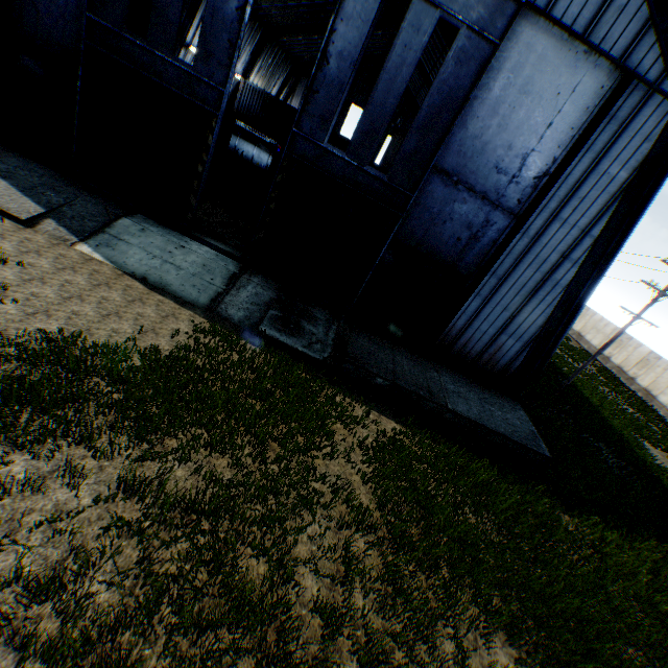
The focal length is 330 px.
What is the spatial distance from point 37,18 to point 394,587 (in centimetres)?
1904

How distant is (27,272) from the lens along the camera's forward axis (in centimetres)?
855

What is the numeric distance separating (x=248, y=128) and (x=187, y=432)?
27874 millimetres

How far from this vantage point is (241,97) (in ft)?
107

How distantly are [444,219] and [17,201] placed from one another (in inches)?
542

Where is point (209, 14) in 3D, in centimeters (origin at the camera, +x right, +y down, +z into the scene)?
(-369, -946, 988)

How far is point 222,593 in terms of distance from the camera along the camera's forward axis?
16.7 ft

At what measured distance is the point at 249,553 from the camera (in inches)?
224

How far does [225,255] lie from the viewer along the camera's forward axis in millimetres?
13008

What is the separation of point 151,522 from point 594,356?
2066cm

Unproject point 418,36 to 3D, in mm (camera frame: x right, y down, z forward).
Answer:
(2408, -8539, 9570)

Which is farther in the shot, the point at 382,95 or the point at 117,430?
the point at 382,95

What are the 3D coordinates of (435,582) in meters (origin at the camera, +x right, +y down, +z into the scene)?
(2.07, 5.06, 6.79)

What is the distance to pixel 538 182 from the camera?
11016mm

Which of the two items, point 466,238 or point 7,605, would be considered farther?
point 466,238

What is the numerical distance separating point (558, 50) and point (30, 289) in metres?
15.5

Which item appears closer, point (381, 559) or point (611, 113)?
point (381, 559)

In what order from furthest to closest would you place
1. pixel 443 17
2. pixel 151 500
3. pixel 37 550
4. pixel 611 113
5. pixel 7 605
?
1. pixel 611 113
2. pixel 443 17
3. pixel 151 500
4. pixel 37 550
5. pixel 7 605

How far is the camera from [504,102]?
1016 cm

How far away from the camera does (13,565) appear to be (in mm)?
4328

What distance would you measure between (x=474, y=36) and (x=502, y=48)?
92 centimetres

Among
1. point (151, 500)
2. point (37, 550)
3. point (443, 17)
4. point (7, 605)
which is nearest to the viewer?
point (7, 605)

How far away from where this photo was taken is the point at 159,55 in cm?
1048
